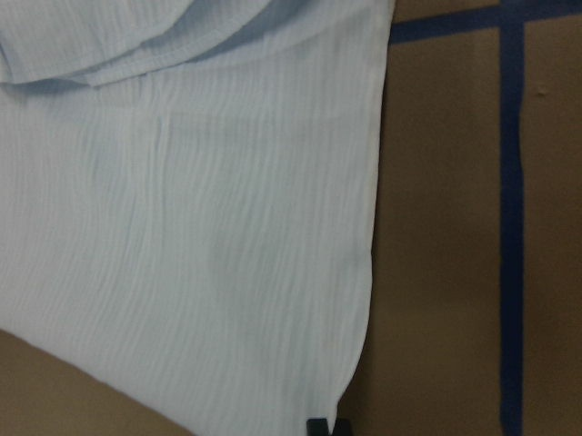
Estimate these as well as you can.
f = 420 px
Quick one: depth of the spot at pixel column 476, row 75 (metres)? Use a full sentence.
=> The distance between the lens and the spot at pixel column 476, row 75 is 0.194 metres.
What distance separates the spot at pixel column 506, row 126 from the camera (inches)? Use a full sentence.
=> From where the picture was taken, the spot at pixel column 506, row 126 is about 7.5 inches away.
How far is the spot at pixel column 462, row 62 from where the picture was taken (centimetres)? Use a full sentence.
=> The range from the camera to the spot at pixel column 462, row 62 is 19.6 centimetres.
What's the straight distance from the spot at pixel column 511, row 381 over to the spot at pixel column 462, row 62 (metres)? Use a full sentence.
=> In the real scene, the spot at pixel column 511, row 381 and the spot at pixel column 462, row 62 are separated by 0.151 metres, point to point.
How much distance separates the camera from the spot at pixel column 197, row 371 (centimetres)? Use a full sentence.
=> Relative to the camera, the spot at pixel column 197, row 371 sits at a depth of 24.5 centimetres.
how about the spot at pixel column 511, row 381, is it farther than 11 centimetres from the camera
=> yes
